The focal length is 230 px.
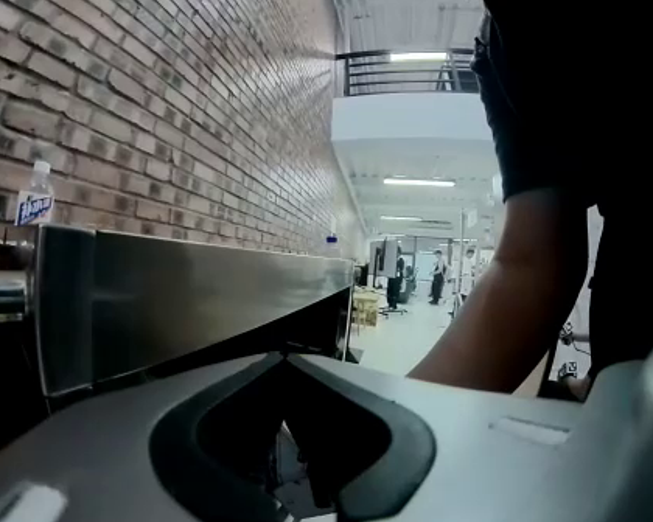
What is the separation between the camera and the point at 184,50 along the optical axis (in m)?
0.509

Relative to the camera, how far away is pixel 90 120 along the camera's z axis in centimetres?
31.0

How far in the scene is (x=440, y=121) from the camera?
238.7cm

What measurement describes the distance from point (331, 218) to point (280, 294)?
2.880 metres

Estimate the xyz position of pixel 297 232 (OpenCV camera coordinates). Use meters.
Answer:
(-0.222, -0.225, 1.814)

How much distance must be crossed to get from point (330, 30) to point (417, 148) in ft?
6.667

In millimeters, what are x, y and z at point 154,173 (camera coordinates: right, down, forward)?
(-478, -248, 523)

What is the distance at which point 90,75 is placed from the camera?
0.886 feet

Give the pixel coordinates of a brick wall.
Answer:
(97, 34)

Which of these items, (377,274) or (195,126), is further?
(377,274)

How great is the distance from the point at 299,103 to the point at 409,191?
3.491m

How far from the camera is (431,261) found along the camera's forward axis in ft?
16.928

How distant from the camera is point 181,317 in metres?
0.131

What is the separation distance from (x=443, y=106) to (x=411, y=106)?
15.30 inches

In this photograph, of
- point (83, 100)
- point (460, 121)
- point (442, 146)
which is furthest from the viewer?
point (442, 146)

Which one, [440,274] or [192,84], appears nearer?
[192,84]

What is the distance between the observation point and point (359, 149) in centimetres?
289.3

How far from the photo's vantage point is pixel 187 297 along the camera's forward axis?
0.135 meters
